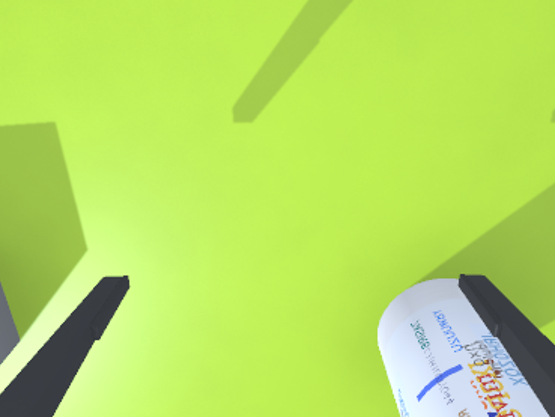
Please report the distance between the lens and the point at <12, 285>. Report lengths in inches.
7.4 in.

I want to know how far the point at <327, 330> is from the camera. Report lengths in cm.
19.7 cm.

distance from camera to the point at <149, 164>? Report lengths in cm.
16.7 cm.

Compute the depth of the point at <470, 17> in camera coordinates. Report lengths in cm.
14.6 cm.

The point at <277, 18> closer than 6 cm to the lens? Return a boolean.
False

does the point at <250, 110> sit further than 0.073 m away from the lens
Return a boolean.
True

